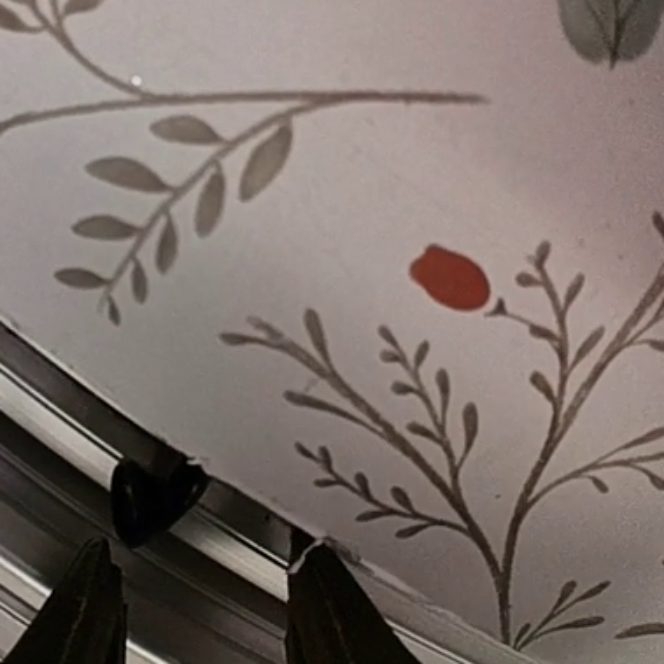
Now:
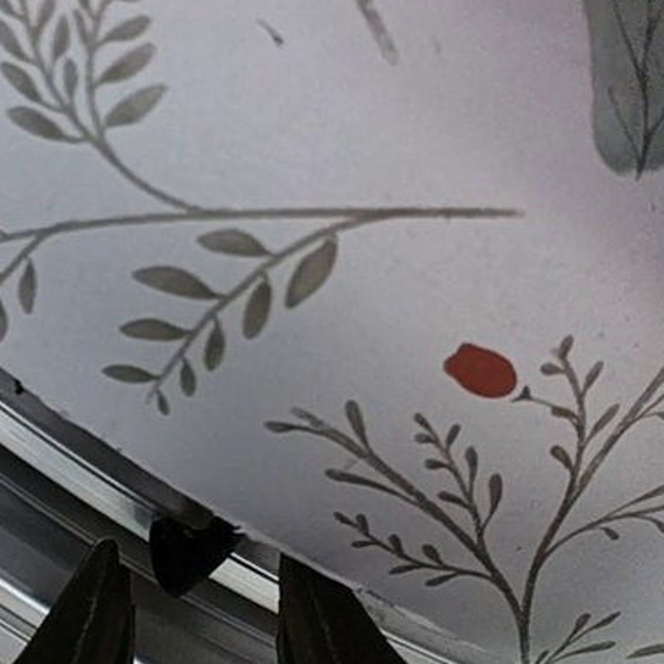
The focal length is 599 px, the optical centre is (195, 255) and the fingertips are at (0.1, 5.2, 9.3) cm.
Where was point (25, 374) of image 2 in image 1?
out of view
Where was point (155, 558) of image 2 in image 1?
[115, 509]
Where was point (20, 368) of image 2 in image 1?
out of view
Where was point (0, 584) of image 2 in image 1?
out of view
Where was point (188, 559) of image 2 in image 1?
[150, 509]
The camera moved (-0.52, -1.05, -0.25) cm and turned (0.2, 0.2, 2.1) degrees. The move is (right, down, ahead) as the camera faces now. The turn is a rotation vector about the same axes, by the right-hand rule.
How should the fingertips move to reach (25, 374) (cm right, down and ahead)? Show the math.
Same point in image 1: out of view, so can't triangulate
Depth by eye ≈ 7.3 cm
Right of the camera = (x − centre x) × depth / focal length = (25 − 195) × 7.3 / 599 = -2.1 cm
Down from the camera = (y − centre y) × depth / focal length = (374 − 255) × 7.3 / 599 = 1.5 cm
Offset = (right, down, depth) − fingertips = (-2.1, 1.5, 7.3) − (0.1, 5.2, 9.3) = (-2.2, -3.7, -2.0) cm
Between the fingers? no
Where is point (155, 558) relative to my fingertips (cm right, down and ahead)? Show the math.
Same point in image 1: (115, 509)
Lens distortion: too large to triangulate
Depth by eye ≈ 9.9 cm
Right of the camera ≈ -0.7 cm
Down from the camera ≈ 5.5 cm
Offset = (right, down, depth) − fingertips = (-0.7, 5.5, 9.9) − (0.1, 5.2, 9.3) = (-0.8, 0.3, 0.6) cm
Between the fingers? yes
